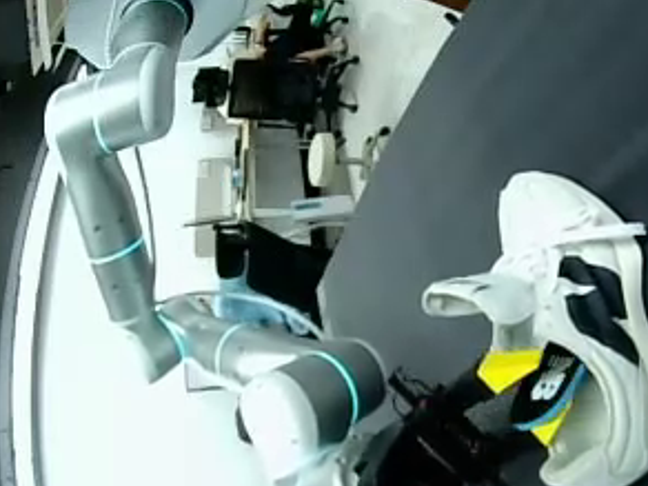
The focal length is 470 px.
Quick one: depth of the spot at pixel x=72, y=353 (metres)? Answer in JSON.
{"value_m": 3.13}
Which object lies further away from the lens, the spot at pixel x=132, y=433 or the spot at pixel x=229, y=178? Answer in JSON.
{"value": "spot at pixel x=229, y=178"}
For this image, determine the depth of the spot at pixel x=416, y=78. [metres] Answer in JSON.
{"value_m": 2.59}
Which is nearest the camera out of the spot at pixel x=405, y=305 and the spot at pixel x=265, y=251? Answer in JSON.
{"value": "spot at pixel x=405, y=305"}
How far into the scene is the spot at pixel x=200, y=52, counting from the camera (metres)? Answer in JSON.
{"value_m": 0.84}
